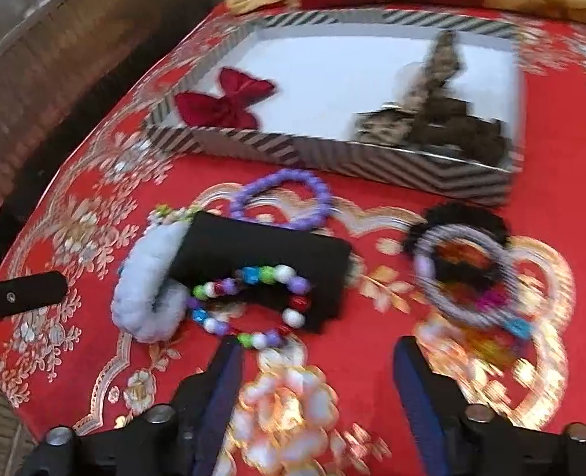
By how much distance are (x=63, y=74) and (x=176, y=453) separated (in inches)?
25.79

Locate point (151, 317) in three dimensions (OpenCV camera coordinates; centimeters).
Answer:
(-8.7, 4.8, 20.3)

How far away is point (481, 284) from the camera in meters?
0.167

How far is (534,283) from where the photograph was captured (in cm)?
16.9

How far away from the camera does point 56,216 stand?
36.5cm

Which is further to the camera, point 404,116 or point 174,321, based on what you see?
point 404,116

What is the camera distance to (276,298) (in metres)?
0.200

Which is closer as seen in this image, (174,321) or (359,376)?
(359,376)

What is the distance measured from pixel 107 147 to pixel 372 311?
0.389m

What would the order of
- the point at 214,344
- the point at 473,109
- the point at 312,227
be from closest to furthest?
the point at 214,344, the point at 312,227, the point at 473,109

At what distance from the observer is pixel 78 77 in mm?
512

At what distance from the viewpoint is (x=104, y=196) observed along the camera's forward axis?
344 millimetres

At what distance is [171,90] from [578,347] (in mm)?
414

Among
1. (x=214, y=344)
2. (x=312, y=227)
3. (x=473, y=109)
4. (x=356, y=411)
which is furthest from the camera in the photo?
(x=473, y=109)

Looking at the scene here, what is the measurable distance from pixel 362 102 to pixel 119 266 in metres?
0.242

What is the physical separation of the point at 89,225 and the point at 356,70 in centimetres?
31.3

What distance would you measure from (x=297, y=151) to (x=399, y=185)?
7.5cm

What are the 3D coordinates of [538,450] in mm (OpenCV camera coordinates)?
(58, 50, 59)

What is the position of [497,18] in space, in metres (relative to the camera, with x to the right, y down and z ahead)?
(0.255, -0.286, 0.336)

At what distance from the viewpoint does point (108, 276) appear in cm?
27.6

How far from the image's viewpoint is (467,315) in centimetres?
15.5

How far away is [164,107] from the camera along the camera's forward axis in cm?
34.1

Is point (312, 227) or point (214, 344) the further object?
point (312, 227)
